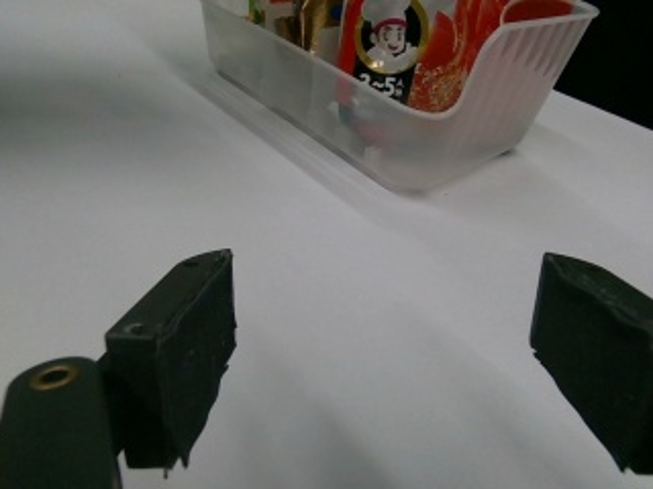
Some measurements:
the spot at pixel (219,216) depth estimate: 213 millimetres
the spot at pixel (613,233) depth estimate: 241 millimetres
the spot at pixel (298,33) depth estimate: 270 millimetres
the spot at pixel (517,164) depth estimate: 286 millimetres
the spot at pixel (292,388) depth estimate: 151 millimetres
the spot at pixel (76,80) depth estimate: 302 millimetres
